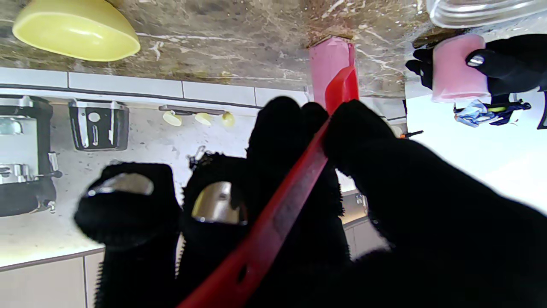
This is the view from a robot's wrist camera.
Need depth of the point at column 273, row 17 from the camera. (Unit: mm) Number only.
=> 277
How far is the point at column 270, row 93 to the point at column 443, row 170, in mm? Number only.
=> 743
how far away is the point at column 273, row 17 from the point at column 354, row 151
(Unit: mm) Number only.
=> 256
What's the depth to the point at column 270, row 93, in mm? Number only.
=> 773
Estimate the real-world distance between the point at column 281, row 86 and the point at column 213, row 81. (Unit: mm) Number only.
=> 167
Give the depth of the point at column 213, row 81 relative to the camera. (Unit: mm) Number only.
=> 524
